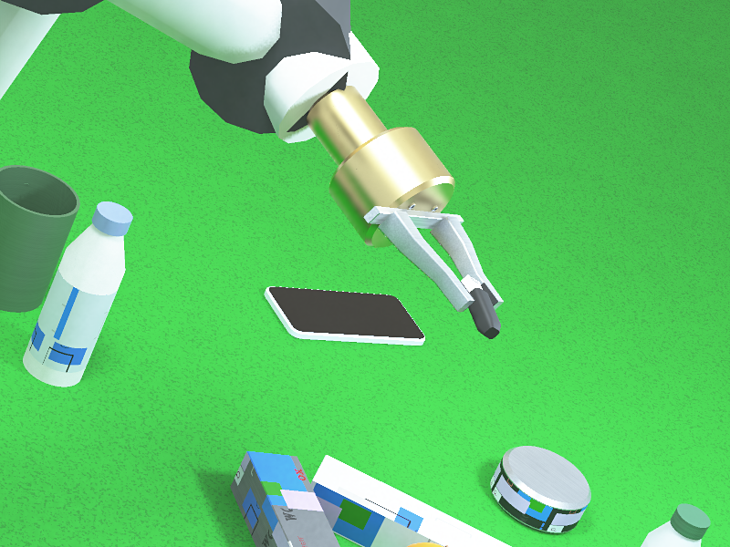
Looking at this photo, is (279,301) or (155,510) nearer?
(155,510)

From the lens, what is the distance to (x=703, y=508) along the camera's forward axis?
2161 millimetres

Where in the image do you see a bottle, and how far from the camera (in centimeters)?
(79,299), 187.3 centimeters

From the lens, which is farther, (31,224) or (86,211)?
(86,211)

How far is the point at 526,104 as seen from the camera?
2.797 meters

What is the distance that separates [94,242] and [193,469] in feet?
0.665

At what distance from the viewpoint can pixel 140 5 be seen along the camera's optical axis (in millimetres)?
1436

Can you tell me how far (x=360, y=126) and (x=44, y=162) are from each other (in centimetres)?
74.3

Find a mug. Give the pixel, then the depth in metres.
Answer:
[31, 233], 1.940 metres

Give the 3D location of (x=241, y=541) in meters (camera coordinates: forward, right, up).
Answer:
(1.837, -0.097, -0.211)

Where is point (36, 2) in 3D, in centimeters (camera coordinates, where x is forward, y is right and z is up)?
(134.1, -18.9, 15.6)

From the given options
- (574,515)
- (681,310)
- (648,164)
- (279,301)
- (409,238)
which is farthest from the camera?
(648,164)

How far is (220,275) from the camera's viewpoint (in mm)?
2170

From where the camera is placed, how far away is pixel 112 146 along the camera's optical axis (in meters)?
2.299

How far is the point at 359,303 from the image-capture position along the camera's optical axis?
2213 mm

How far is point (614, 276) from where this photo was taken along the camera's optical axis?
2497 mm

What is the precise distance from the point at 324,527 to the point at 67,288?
0.283 metres

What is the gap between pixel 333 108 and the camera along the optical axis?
1.544m

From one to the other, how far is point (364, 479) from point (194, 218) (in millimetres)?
433
